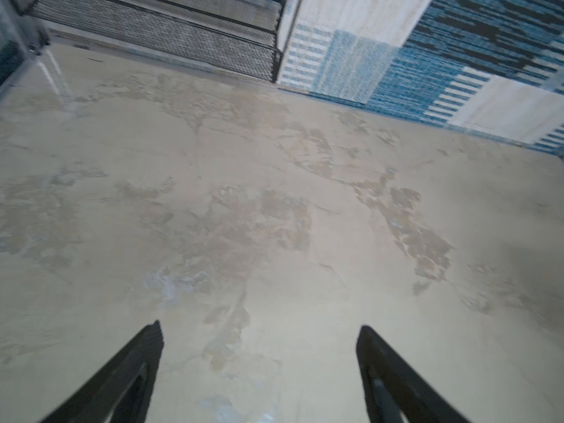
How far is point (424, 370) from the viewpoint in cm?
29.0

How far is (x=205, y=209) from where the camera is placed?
0.967 feet

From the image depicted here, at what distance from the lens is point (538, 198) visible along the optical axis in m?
0.534

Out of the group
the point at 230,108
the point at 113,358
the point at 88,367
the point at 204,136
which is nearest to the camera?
the point at 113,358

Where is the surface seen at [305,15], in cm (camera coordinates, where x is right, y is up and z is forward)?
(3.7, 30.5, 39.3)

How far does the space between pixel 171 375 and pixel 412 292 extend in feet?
0.981

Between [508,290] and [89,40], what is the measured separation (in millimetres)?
762

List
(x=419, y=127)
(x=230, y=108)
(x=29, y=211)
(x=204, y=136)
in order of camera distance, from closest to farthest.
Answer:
(x=29, y=211) < (x=204, y=136) < (x=230, y=108) < (x=419, y=127)

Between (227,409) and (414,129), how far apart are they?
0.555 meters

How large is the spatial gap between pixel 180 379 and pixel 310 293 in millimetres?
155

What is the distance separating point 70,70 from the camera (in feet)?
1.082

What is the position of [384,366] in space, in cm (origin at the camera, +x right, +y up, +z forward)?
(3.3, -4.8, 8.4)

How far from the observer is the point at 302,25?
40.5 cm

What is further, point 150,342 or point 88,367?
point 88,367

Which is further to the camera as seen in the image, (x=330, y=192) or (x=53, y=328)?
(x=330, y=192)

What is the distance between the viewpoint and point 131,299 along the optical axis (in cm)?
22.6

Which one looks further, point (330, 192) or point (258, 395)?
point (330, 192)

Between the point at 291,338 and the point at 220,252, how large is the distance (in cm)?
11.7

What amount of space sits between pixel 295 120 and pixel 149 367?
15.98 inches

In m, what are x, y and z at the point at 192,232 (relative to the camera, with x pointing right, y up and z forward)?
(-0.109, -0.023, 0.275)

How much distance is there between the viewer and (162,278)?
9.57 inches

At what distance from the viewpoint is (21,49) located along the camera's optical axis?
355 millimetres

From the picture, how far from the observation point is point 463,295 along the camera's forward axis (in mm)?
357
